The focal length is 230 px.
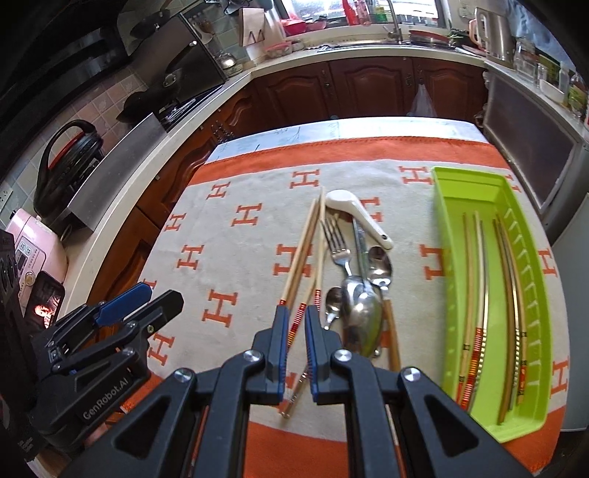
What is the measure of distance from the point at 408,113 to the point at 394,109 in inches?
2.62

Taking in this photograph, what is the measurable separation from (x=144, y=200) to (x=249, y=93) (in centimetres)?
71.4

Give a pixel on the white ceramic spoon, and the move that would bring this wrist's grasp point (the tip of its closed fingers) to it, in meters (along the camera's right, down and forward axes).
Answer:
[345,201], offset (0.061, -0.102, 0.144)

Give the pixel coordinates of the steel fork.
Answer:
(337, 246)

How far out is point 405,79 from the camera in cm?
66.0

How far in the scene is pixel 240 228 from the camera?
330 millimetres

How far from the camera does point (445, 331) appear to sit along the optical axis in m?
0.174

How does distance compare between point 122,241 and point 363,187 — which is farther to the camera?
point 122,241

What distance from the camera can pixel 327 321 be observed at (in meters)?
0.218

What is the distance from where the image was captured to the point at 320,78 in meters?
0.760

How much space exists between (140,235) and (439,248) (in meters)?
0.574

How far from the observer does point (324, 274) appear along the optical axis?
0.822ft

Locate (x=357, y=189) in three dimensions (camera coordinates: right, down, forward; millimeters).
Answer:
(88, -90, 303)

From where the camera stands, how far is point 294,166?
1.233 ft

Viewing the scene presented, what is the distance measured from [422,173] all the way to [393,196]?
0.074 metres

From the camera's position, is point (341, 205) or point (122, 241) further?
point (122, 241)

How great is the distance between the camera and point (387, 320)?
0.192 metres

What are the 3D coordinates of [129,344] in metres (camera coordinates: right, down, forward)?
(-0.093, 0.051, 0.093)

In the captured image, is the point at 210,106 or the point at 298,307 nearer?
the point at 298,307
